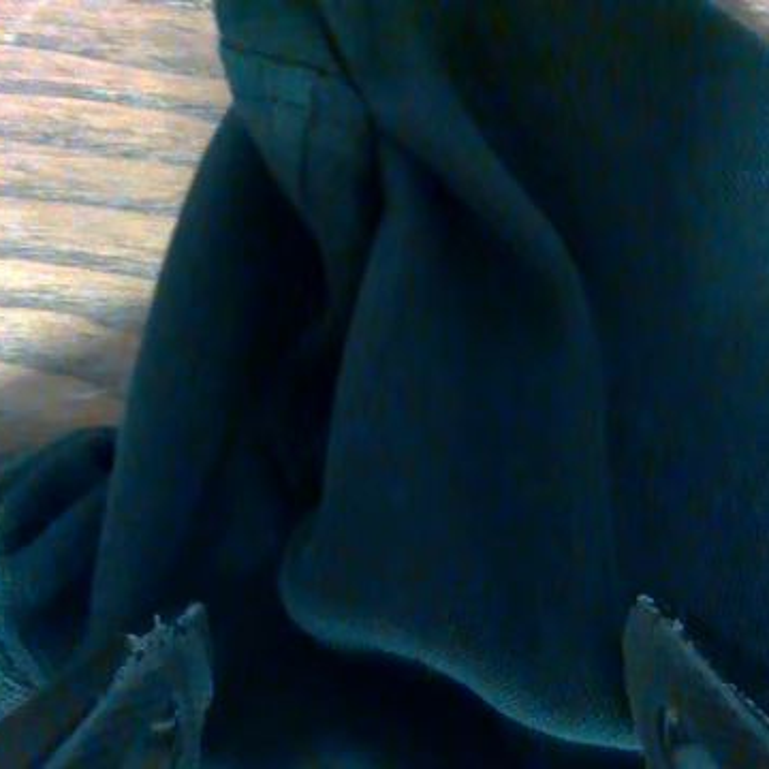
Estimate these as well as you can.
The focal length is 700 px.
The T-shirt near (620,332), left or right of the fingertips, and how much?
3.9 cm right
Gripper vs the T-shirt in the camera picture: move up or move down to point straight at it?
up
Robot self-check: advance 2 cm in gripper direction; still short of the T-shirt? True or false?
true
